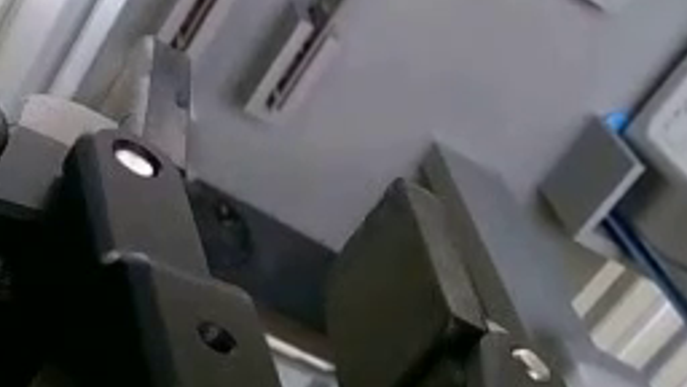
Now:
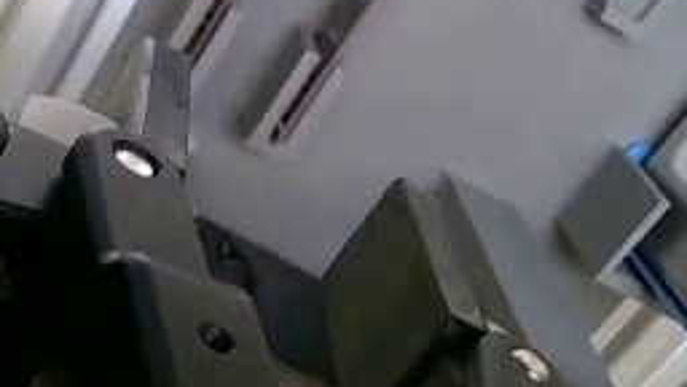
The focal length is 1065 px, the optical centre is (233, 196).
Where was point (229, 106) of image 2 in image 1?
[227, 74]
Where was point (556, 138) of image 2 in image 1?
[538, 107]
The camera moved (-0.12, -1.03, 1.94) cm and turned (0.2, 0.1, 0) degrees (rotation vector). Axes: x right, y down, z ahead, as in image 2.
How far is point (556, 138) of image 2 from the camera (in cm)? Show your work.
Same point in image 1: (538, 107)
Lens distortion: small
Corrected for the turn = (538, 107) rotated by (-0.2, -0.1, 0) degrees = (536, 111)
Shift in y = 111 - 138 = -27 px
Pixels from centre = 111 - 196 = -85 px
Depth = (focal length * move down - pixels from centre * move ahead) / shift = (1065 * (-1.03) - (-85) * 1.94) / (-27) = (-1096.95 - (-164.9)) / (-27) = -932.05 / (-27) = 34.5 cm
